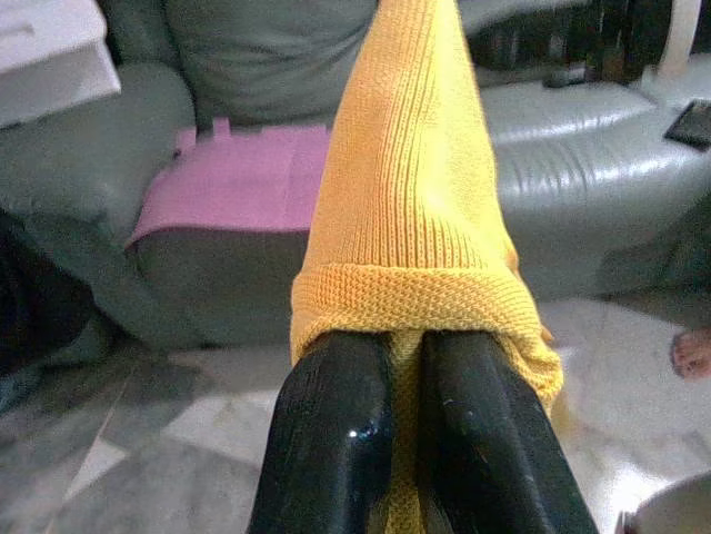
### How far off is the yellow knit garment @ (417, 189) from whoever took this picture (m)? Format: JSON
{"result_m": 0.09}

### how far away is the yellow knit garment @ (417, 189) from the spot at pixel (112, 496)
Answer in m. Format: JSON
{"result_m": 1.08}

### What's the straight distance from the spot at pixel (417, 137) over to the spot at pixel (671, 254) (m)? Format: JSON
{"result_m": 1.12}

